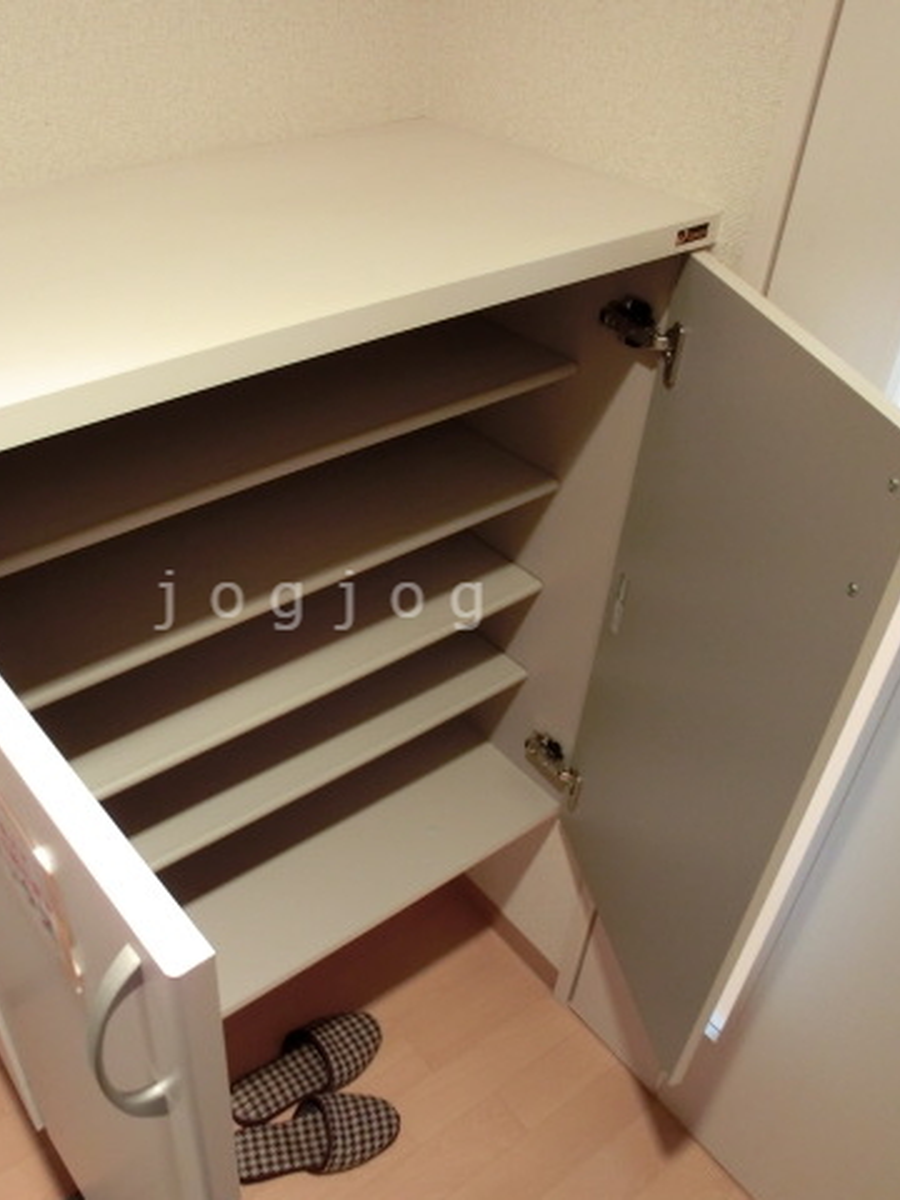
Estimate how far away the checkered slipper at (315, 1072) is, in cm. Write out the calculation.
Edge pixels: (231, 1097), (381, 1030)
Actual size across the line of sight ≈ 25.8 cm
Size in the image = √((381 - 231)² + (1097 - 1030)²) = 164 px
Focal length ≈ 970 px
Depth = focal length · actual size / size in the image = 970 · 25.8 / 164 = 152.6 cm
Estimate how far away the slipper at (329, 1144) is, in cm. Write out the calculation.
Edge pixels: (235, 1145), (402, 1125)
Actual size across the line of sight ≈ 24.9 cm
Size in the image = √((402 - 235)² + (1145 - 1125)²) = 168 px
Depth = focal length · actual size / size in the image = 970 · 24.9 / 168 = 143.8 cm
